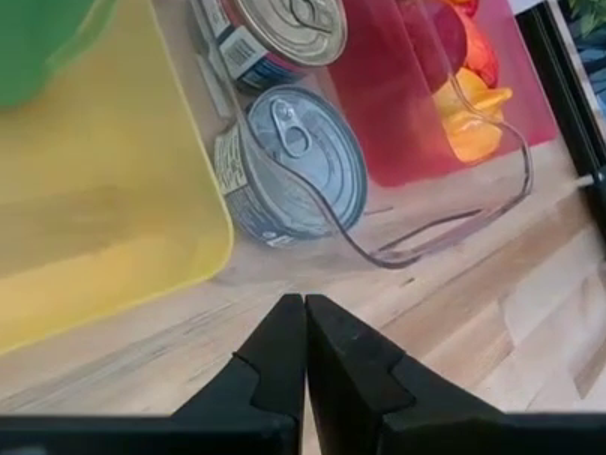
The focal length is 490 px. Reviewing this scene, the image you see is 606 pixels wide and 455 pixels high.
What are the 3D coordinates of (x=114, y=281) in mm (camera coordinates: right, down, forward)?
(-85, 24, 212)

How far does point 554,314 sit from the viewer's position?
0.488m

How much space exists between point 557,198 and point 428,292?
292 mm

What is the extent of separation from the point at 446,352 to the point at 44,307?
0.275 meters

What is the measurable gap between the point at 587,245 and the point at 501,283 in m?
0.222

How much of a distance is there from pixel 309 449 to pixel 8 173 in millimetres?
200

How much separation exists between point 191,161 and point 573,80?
0.637 m

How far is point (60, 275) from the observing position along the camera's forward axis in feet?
0.647

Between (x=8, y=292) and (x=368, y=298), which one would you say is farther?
(x=368, y=298)

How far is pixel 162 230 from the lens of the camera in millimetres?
235

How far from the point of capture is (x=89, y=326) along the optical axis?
0.655 ft

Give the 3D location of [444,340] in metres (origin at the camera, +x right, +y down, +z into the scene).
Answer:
(0.102, 0.082, 0.361)

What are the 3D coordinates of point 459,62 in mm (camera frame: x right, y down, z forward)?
(101, -107, 322)

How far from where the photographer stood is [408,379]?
0.224 ft

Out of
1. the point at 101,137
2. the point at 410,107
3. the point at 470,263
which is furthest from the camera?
the point at 470,263

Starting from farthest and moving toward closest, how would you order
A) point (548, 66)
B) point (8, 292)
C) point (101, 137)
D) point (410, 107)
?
point (548, 66)
point (410, 107)
point (101, 137)
point (8, 292)

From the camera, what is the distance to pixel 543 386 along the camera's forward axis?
43.8 cm

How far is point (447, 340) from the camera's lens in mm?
364

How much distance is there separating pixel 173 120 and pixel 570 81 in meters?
0.622

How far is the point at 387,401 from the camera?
0.062 m

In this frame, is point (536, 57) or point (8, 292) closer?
point (8, 292)

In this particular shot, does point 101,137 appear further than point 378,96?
No

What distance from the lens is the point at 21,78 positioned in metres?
0.174
